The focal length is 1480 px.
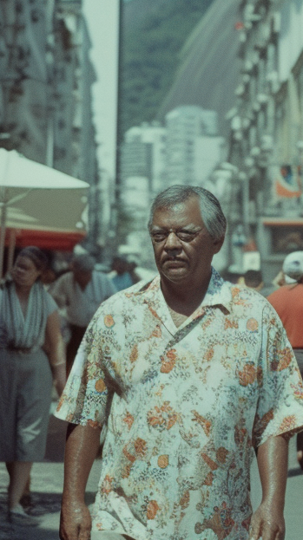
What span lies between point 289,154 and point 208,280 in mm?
74366

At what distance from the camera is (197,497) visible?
4031 millimetres

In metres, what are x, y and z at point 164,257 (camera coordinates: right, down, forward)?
(0.04, -0.03, 4.13)

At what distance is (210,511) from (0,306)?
5389 millimetres

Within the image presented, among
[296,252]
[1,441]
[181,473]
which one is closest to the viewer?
[181,473]

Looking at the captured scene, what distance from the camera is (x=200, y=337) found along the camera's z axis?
408 cm

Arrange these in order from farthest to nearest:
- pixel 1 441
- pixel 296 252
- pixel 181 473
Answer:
pixel 296 252, pixel 1 441, pixel 181 473

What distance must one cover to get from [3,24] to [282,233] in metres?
16.1

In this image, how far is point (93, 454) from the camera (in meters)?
4.23

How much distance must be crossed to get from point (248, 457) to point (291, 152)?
73570 millimetres

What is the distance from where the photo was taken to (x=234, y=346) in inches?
161

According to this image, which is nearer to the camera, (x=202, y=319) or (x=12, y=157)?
(x=202, y=319)

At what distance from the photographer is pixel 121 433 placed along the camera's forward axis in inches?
162

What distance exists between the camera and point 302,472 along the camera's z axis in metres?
12.2

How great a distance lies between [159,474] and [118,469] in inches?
5.1

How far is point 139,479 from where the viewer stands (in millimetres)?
4056

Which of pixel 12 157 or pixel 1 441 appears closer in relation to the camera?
pixel 1 441

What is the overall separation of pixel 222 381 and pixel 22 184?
950 cm

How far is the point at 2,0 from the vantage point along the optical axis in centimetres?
6672

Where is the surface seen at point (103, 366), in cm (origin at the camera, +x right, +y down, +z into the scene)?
(-14, 27, 419)

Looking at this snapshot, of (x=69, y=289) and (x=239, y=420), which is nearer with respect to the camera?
(x=239, y=420)

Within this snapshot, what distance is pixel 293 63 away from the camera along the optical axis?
242 ft

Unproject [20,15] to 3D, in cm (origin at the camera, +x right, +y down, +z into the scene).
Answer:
(-651, -1267, 7340)
